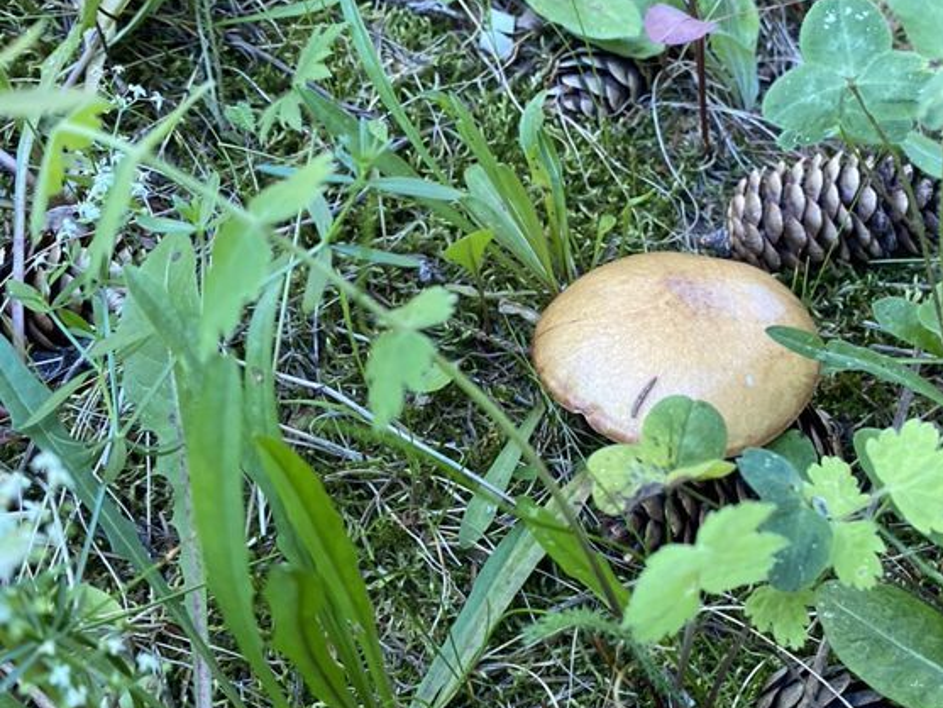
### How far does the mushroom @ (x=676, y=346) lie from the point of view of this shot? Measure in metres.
0.471m

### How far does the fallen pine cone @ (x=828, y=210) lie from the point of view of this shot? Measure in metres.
0.519m

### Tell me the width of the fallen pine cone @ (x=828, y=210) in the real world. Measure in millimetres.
28mm

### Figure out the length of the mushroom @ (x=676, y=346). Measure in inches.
2.7in

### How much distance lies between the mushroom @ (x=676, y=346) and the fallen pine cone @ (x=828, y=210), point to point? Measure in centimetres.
7.1cm

